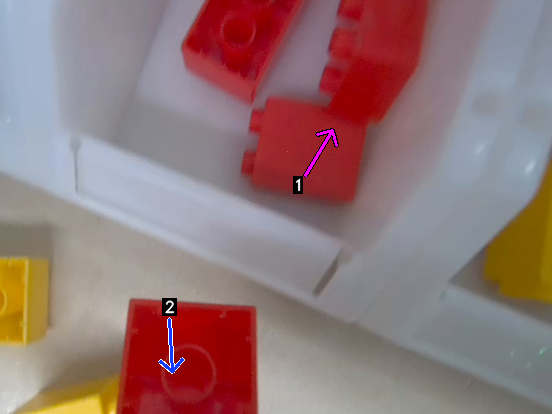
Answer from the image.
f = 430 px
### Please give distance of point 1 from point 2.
Measured in 3D, the distance from point 1 to point 2 is 0.110 m.

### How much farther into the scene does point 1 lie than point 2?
The distance from the camera to point 1 exceeds that to point 2 by 0.078 m.

